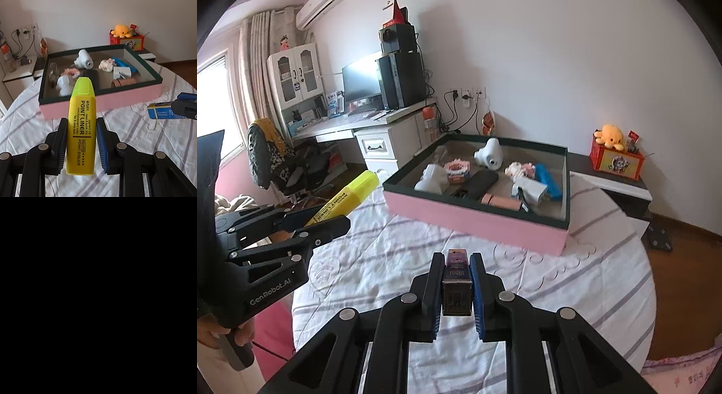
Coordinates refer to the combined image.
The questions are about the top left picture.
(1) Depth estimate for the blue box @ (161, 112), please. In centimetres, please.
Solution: It's 14.3cm away.
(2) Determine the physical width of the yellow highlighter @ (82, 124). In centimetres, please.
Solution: I'd estimate 2.5cm.
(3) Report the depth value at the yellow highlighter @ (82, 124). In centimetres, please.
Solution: Roughly 10.7cm from the viewpoint.
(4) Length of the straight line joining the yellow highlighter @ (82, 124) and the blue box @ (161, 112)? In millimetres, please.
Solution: Looks like 108mm.
